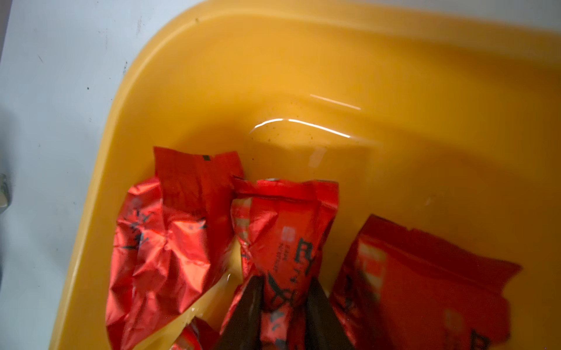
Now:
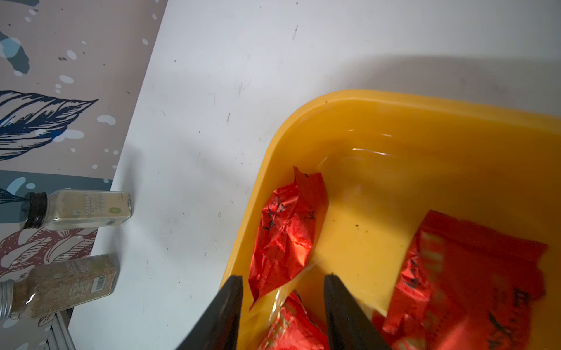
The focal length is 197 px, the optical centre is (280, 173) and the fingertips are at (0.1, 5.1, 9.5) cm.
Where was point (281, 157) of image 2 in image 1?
[145, 129]
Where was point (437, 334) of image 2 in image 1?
out of view
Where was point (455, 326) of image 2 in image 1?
out of view
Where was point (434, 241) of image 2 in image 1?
[374, 258]
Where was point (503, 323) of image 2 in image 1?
out of view
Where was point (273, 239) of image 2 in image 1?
[148, 259]
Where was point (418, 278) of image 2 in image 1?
[351, 308]
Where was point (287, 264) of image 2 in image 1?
[173, 293]
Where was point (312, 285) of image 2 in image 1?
[227, 302]
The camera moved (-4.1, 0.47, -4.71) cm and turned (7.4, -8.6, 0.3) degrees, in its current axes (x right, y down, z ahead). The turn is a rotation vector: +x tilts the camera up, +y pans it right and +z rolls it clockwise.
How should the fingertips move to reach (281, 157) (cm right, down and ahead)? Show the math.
Match in image 1: (145, 129)
Lens distortion: small
Without the rotation = (145, 129) rotated by (-7.4, 8.6, -0.3) degrees = (187, 158)
Disparity in x = 187 - 281 = -94 px
Pixels from centre = 187 - 280 = -93 px
Depth = (focal length × move right - pixels from centre × move ahead) / disparity = (197 × (-4.1) - (-93) × (-4.71)) / (-94) = (-807.7 - 438.03) / (-94) = -1245.73 / (-94) = 13.3 cm
Right of the camera = (x - centre x) × depth / focal length = (281 - 280) × 13.3 / 197 = 0.1 cm
Down from the camera = (y - centre y) × depth / focal length = (157 - 173) × 13.3 / 197 = -1.1 cm
Offset = (right, down, depth) - fingertips = (0.1, -1.1, 13.3) - (0.1, 5.1, 9.5) = (0.0, -6.2, 3.8) cm
If I closed now, would that point be between the fingertips? no
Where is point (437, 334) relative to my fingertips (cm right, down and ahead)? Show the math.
Match in image 1: out of view, so can't triangulate
Estimated depth ≈ 10.7 cm
Right of the camera ≈ 8.6 cm
Down from the camera ≈ 8.2 cm
Offset = (right, down, depth) - fingertips = (8.6, 8.2, 10.7) - (0.1, 5.1, 9.5) = (8.5, 3.1, 1.2) cm
If I closed now, would that point be between the fingertips? no
